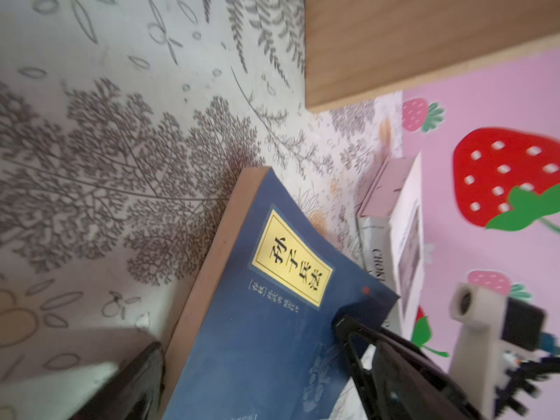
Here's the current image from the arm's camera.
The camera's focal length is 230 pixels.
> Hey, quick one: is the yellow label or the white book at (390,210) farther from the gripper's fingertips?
the white book
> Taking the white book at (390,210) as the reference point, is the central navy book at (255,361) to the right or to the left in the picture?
left
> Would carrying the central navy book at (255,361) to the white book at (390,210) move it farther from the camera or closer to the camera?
farther
